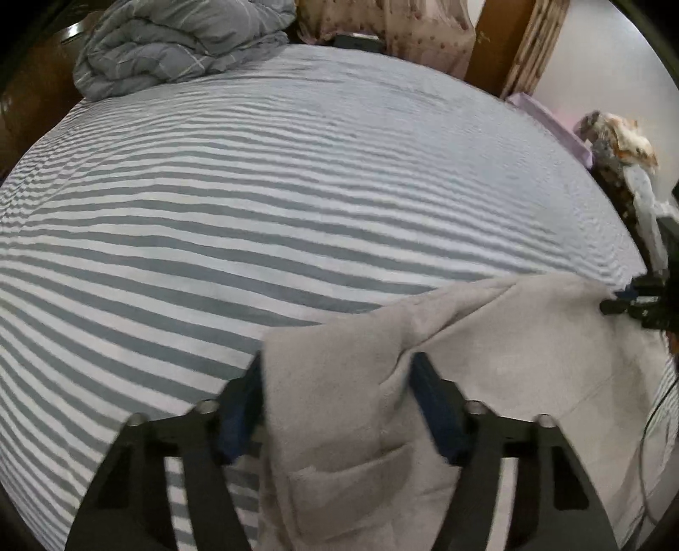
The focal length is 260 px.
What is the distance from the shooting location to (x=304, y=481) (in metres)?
0.09

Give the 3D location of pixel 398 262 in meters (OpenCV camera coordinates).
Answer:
(0.040, -0.017, 0.177)

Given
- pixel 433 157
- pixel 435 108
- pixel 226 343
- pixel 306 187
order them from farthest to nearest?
pixel 435 108
pixel 433 157
pixel 306 187
pixel 226 343

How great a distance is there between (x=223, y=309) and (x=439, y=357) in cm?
12.7

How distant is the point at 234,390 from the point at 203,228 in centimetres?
12.9

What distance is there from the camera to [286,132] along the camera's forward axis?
0.25 meters

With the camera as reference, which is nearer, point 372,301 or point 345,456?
point 345,456

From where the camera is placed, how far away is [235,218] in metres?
0.17

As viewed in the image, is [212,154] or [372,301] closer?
[372,301]

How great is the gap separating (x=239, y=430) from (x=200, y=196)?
0.18 metres

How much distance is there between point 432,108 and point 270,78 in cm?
32.1

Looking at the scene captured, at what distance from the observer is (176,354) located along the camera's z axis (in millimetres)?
120

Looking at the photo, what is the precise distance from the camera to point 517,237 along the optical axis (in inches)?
8.89

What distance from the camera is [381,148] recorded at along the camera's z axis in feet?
0.85

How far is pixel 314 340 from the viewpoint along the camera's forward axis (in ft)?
0.36

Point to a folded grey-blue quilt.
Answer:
(178, 38)

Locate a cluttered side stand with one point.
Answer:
[619,148]

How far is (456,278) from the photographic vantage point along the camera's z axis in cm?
17.9

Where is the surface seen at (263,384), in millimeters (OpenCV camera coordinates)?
(-31, 39, 96)
